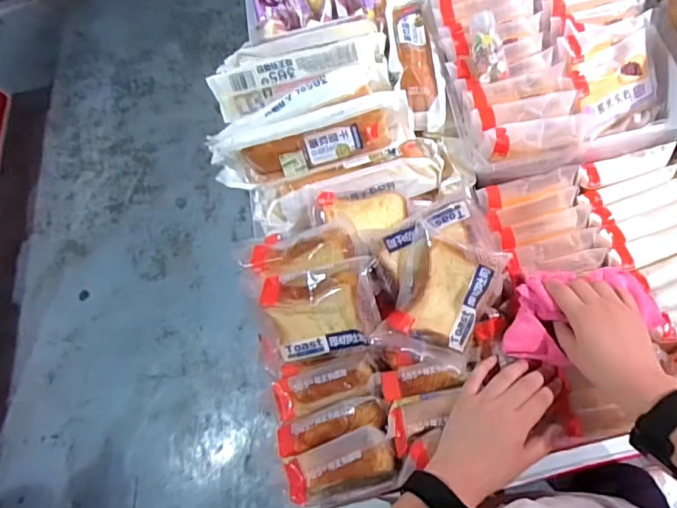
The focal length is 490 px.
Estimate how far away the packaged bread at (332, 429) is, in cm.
53.9
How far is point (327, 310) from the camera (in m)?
0.508
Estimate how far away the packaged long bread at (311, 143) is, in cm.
63.6
